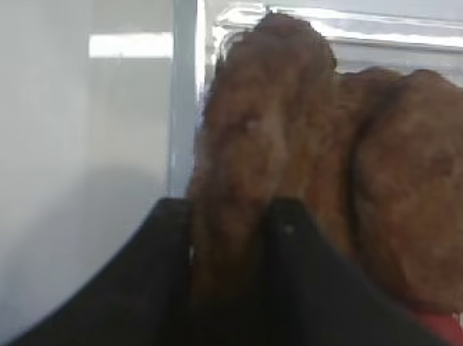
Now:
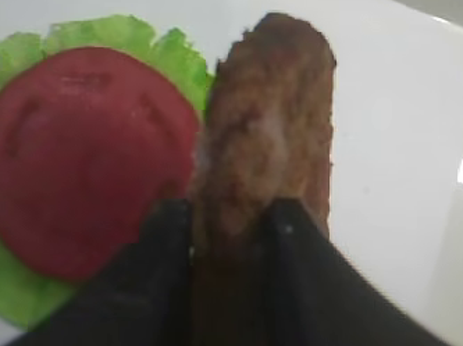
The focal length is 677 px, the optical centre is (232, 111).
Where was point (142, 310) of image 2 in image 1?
on the gripper
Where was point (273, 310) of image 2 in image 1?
on the gripper
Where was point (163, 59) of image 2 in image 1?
out of view
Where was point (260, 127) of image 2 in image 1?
moved
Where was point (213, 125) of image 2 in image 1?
moved
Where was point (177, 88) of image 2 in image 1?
out of view
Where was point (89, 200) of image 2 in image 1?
out of view
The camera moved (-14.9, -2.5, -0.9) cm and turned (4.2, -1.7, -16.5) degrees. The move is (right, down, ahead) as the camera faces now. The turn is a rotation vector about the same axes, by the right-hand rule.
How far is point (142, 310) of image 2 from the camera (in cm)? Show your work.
In image 1: it moves with the camera, so can't triangulate
Estimated depth ≈ 7.9 cm
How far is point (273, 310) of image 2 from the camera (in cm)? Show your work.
In image 1: it moves with the camera, so can't triangulate
Estimated depth ≈ 10.4 cm
